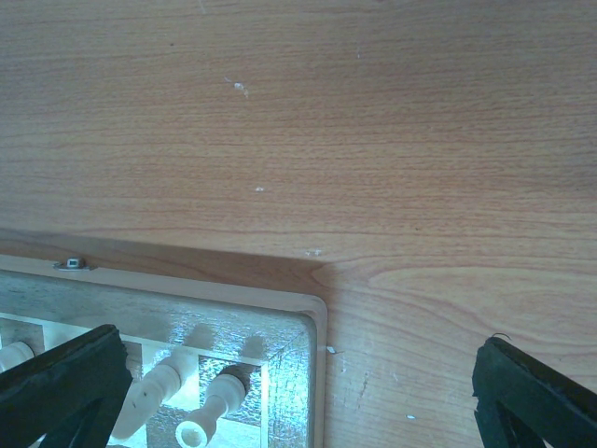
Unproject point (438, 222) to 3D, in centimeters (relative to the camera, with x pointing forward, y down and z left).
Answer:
(15.2, 0.0, -5.8)

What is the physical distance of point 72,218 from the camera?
8.00 inches

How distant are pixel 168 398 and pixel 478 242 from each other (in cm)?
15.2

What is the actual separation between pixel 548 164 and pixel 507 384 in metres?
0.10

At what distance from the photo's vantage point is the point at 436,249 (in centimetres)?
15.4

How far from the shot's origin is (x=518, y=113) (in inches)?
5.41

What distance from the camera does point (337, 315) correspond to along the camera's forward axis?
0.559ft

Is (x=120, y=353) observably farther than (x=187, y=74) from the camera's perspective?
No

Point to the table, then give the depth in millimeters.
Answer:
[373, 140], 153 millimeters

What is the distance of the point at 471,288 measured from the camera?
152 millimetres

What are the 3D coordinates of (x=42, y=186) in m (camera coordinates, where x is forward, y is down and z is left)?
(0.206, -0.021, 0.146)

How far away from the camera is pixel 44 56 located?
0.19 m

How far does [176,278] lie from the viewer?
0.620 ft

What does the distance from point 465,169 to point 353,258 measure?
0.195 feet

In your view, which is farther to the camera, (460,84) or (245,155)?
(245,155)

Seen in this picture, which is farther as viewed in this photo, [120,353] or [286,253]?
[286,253]

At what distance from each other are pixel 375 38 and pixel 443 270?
3.91 inches

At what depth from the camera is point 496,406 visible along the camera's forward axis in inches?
3.23
